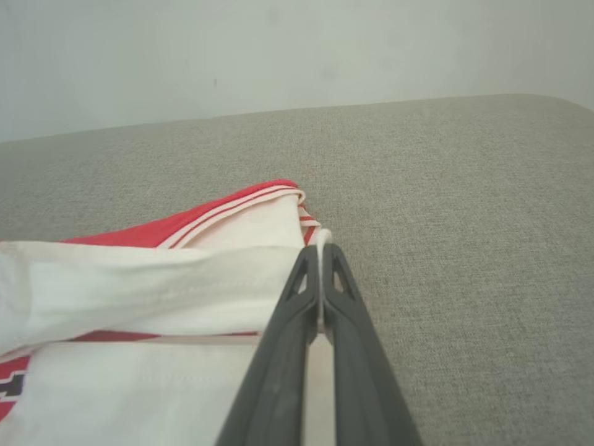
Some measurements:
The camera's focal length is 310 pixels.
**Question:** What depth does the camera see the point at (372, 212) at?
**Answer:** 188 millimeters

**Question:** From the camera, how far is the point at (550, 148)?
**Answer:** 228 millimeters

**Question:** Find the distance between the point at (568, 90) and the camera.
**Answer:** 445 millimeters

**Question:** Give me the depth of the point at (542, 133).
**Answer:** 249 millimeters

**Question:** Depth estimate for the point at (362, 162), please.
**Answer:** 234 millimeters

